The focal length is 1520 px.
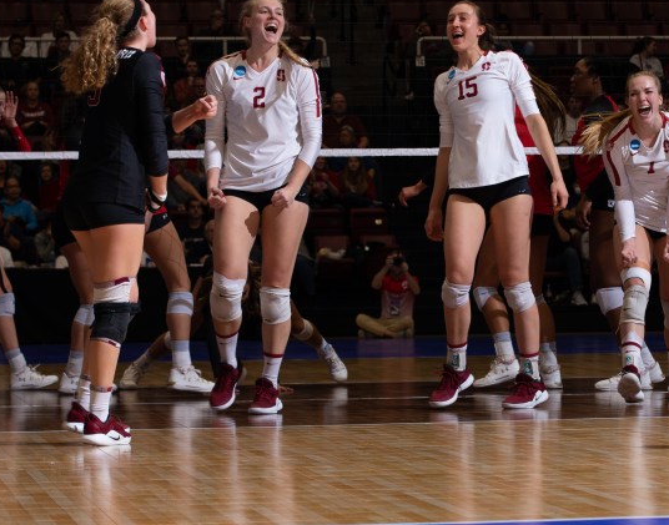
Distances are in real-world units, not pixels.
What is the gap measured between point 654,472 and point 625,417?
1.89 metres

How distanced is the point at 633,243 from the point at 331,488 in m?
3.39

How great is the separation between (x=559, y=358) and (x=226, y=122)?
4.71 meters

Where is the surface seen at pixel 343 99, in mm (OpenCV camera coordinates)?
(98, -1704, 15875)

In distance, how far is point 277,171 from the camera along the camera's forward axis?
7956mm

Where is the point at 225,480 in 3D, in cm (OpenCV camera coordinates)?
(-42, 83, 580)

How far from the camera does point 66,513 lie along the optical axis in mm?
5086

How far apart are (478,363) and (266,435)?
4.70 m

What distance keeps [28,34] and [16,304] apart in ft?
16.5

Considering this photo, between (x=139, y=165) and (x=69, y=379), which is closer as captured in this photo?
(x=139, y=165)

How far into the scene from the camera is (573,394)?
9.03 metres

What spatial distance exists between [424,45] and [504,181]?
375 inches

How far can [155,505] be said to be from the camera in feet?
17.2

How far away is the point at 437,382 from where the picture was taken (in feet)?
32.9

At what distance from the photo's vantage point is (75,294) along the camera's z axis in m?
14.7

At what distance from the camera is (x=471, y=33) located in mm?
8330

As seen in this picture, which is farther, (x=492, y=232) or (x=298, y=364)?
(x=298, y=364)

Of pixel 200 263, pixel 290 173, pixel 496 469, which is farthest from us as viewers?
pixel 200 263

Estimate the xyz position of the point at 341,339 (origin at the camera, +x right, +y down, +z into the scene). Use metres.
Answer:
(0.07, 0.76, 15.02)

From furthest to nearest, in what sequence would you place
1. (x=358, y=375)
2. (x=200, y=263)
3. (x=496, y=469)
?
1. (x=200, y=263)
2. (x=358, y=375)
3. (x=496, y=469)

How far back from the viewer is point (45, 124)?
14460 millimetres

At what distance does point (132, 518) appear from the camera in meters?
4.98

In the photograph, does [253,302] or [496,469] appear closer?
[496,469]
